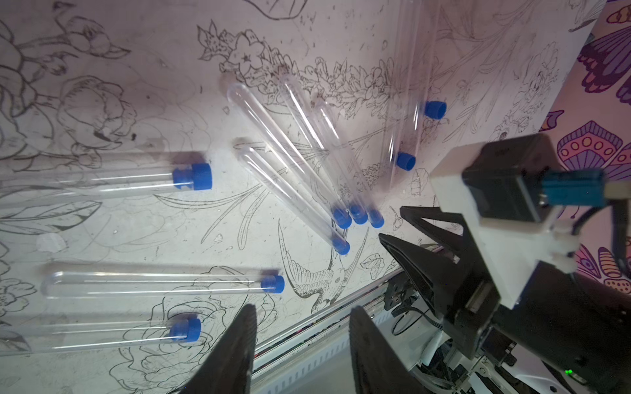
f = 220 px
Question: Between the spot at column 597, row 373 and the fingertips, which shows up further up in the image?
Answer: In the image, the fingertips appear further up.

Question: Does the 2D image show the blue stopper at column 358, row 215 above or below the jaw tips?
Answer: In the 2D image, the blue stopper at column 358, row 215 is above the jaw tips.

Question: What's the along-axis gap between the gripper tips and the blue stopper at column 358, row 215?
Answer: About 13.6 cm along the axis.

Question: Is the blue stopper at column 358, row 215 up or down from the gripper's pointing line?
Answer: It's down.

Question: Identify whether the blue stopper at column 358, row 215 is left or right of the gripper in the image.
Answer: Right, that's it.

